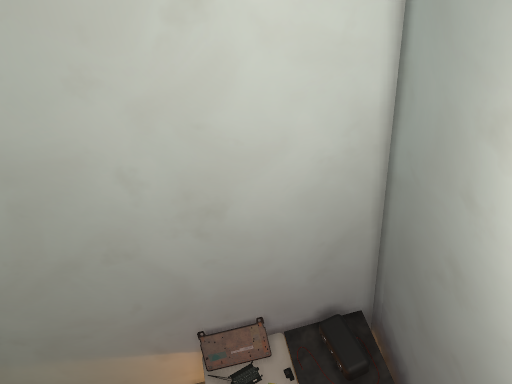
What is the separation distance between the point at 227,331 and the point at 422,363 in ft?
2.233

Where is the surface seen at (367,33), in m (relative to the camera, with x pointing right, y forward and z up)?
(0.229, 0.861, 0.326)

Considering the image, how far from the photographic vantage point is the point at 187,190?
3.498 ft

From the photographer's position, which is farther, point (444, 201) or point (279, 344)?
point (279, 344)

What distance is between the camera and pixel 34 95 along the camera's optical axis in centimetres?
82.4

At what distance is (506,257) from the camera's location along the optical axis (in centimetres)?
69.1

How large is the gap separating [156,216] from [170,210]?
0.042m

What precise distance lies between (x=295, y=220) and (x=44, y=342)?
0.957m

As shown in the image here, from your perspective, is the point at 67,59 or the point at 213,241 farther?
the point at 213,241

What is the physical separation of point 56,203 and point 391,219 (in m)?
0.899

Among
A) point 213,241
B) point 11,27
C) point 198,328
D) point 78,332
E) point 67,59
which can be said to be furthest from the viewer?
point 198,328

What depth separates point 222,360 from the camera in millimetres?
1575

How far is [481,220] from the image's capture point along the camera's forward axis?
0.739 meters

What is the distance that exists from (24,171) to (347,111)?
751mm

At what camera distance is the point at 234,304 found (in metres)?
1.471

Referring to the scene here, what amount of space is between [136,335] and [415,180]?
1.093 metres

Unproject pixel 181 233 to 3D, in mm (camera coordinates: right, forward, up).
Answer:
(-209, 1172, -116)

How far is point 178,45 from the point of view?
807mm

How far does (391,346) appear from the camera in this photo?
1.529 m

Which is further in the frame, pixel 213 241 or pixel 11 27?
pixel 213 241

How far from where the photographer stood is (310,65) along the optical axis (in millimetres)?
887

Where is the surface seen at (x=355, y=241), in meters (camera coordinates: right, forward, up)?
(0.320, 1.345, -0.159)

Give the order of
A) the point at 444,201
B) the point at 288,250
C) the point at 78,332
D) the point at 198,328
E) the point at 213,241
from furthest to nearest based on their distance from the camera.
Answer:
the point at 198,328 > the point at 78,332 > the point at 288,250 > the point at 213,241 > the point at 444,201
